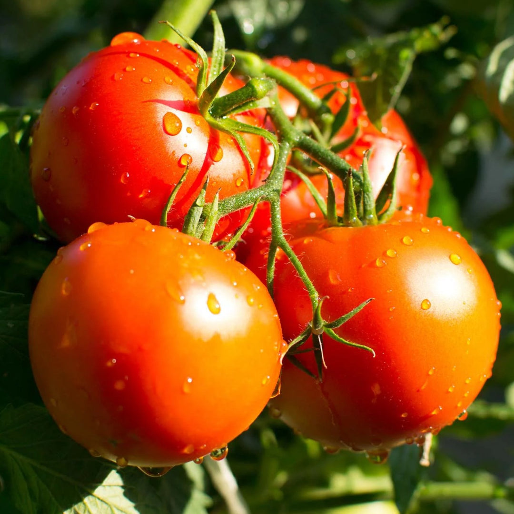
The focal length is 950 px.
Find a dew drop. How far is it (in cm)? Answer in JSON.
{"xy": [155, 470], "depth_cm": 27.8}
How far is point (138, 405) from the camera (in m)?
0.247
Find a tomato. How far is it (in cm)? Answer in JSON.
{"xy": [152, 343], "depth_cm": 24.6}
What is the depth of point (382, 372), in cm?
27.5
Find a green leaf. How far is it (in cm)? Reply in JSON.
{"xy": [390, 63], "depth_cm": 37.4}
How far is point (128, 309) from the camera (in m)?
0.247
